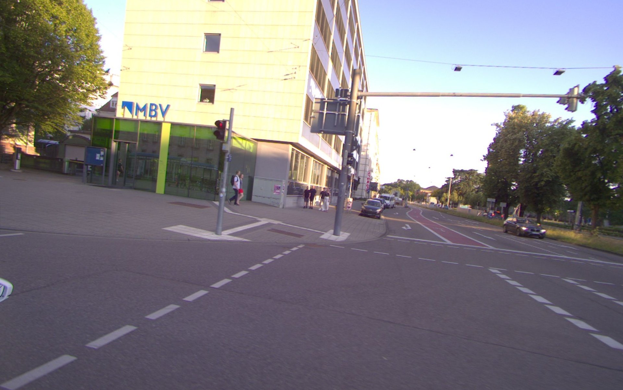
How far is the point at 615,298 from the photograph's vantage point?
7.52 metres

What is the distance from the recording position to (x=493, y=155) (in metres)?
57.6

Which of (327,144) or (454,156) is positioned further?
(454,156)

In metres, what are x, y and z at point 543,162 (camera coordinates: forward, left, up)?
(45.99, -33.20, 5.62)

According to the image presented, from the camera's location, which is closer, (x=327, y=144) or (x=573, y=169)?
(x=327, y=144)

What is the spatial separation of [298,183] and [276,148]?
413 centimetres

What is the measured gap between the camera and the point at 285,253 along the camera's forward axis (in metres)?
8.31

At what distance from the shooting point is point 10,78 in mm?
18430

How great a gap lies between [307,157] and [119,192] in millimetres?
14174

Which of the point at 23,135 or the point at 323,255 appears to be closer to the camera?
the point at 323,255

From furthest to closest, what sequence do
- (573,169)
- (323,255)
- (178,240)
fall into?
(573,169)
(323,255)
(178,240)

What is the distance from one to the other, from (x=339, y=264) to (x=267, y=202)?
44.4 ft

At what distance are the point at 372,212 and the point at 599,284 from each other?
18.3 m

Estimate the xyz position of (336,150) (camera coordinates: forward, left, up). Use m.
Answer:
(37.68, -2.81, 5.95)

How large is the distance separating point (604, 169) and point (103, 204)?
159 feet

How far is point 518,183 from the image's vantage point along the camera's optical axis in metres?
50.8

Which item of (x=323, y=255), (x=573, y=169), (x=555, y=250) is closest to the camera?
(x=323, y=255)

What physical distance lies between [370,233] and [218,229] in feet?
27.9

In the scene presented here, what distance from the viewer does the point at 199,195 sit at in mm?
21539

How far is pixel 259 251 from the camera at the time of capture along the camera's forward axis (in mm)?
8159

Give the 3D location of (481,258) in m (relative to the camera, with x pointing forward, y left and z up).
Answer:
(11.84, -6.23, -1.96)

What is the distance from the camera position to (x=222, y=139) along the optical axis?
908cm

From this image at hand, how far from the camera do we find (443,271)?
331 inches
